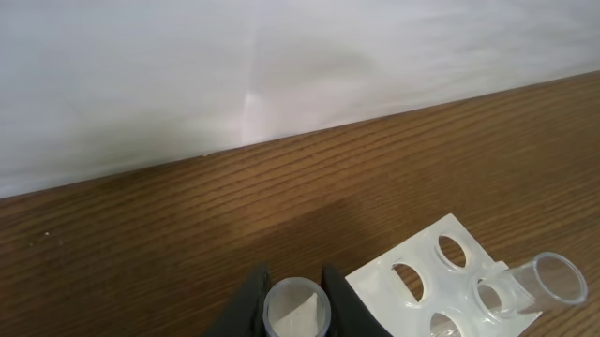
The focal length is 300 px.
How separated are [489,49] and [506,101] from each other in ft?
0.374

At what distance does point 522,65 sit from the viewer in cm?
37.7

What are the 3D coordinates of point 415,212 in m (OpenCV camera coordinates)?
(0.106, 0.038, 0.263)

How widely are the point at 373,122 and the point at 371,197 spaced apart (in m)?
0.096

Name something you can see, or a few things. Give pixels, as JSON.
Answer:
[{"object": "clear test tube", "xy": [296, 316]}]

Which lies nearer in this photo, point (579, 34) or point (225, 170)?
point (225, 170)

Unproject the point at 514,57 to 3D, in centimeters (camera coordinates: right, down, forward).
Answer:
(25.9, -13.1, 35.2)

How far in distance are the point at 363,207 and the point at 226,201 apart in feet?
0.372

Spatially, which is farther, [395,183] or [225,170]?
[395,183]

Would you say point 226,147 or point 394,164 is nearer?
point 226,147

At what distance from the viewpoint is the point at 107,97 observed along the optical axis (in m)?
0.185

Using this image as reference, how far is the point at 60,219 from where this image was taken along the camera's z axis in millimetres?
207

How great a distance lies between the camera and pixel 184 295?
0.628 ft

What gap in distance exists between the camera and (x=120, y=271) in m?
0.195

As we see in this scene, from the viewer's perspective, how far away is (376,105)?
1.012ft

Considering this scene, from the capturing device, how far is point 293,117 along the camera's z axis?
26.9 cm

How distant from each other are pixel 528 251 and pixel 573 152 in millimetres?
183

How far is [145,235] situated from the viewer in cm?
21.0
